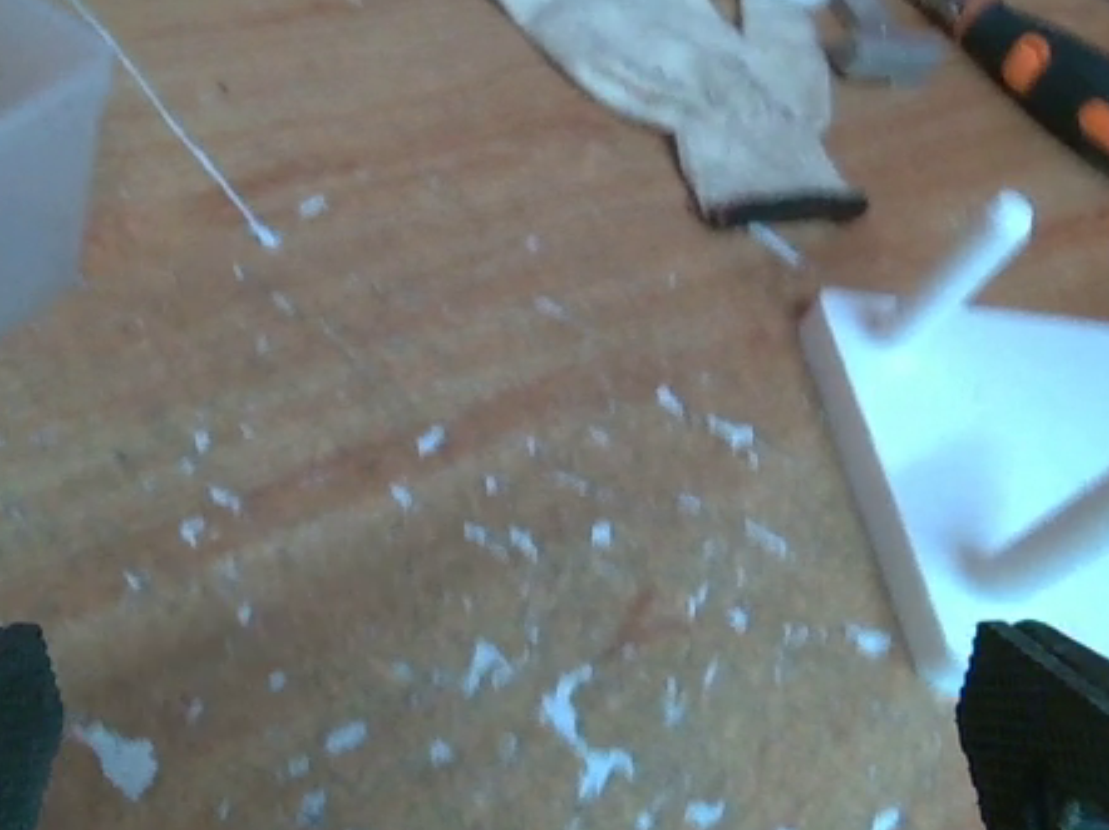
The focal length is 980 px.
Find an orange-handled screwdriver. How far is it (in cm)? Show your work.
Position in the image: (1095, 96)
Opposite edges: (1048, 128), (1104, 51)
Size in pixels = sqrt((1104 - 1048)^2 + (128 - 51)^2) = 95 px
True size ≈ 4.0 cm
Depth = focal length * true size / size in pixels = 980 * 4.0 / 95 = 41.3 cm
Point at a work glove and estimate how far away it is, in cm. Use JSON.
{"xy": [615, 8], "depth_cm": 39.4}
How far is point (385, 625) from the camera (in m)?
0.218
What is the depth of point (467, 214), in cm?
30.7
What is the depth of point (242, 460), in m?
0.234
